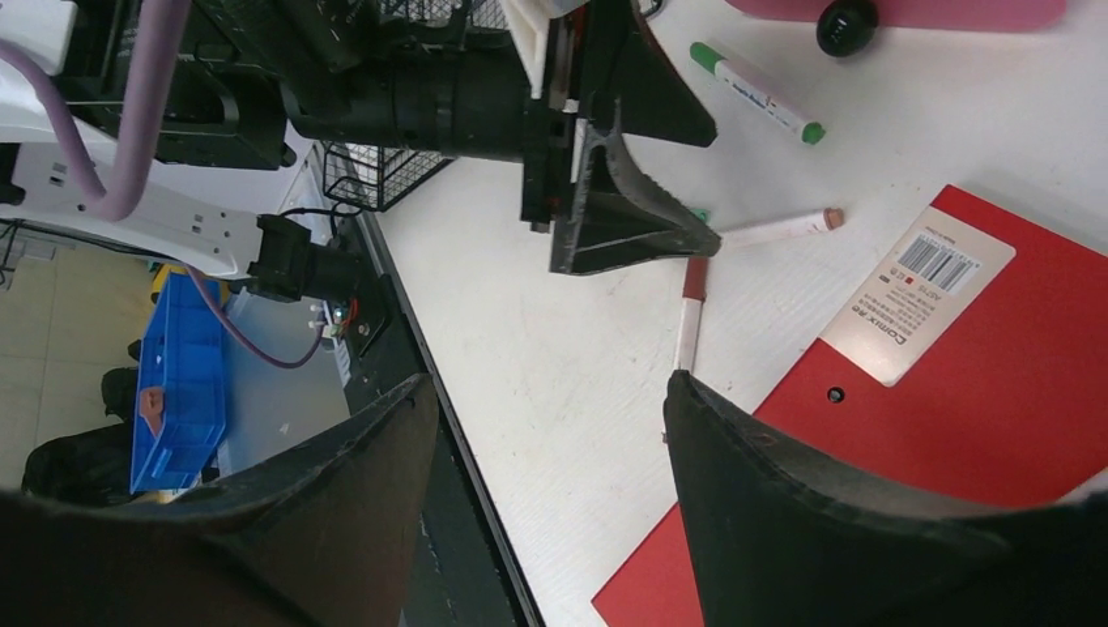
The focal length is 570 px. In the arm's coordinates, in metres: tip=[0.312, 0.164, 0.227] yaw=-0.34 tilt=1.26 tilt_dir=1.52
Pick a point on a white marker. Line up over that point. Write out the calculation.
White marker: pixel (732, 71)
Where the gripper would land: (819, 428)
Error right in the picture ≈ -0.018 m
Error up in the picture ≈ 0.226 m
Picture right, in the arm's axes = (cos(yaw), sin(yaw)) = (cos(-0.34), sin(-0.34)) = (0.943, -0.333)
Picture up, in the arm's axes = (-sin(yaw), cos(yaw)) = (0.333, 0.943)
Move = error right × picture right + error up × picture up = -0.018 × (0.943, -0.333) + 0.226 × (0.333, 0.943) = (0.058, 0.219) m
New position = tip + move = (0.312, 0.164) + (0.058, 0.219) = (0.370, 0.383) m
Length of the move = √(0.058² + 0.219²) = 0.227 m
Lined up to begin with (within 0.02 m)? 0.227 ≥ 0.02, so no
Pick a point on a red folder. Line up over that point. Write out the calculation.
Red folder: pixel (979, 427)
Where the gripper would land: (819, 428)
Error right in the picture ≈ 0.073 m
Error up in the picture ≈ -0.005 m
Picture right, in the arm's axes = (cos(yaw), sin(yaw)) = (cos(-0.34), sin(-0.34)) = (0.943, -0.333)
Picture up, in the arm's axes = (-sin(yaw), cos(yaw)) = (0.333, 0.943)
Move = error right × picture right + error up × picture up = 0.073 × (0.943, -0.333) + (-0.005) × (0.333, 0.943) = (0.067, -0.029) m
New position = tip + move = (0.312, 0.164) + (0.067, -0.029) = (0.379, 0.135) m
Length of the move = √(0.067² + (-0.029)²) = 0.073 m
Lined up to begin with (within 0.02 m)? 0.073 ≥ 0.02, so no
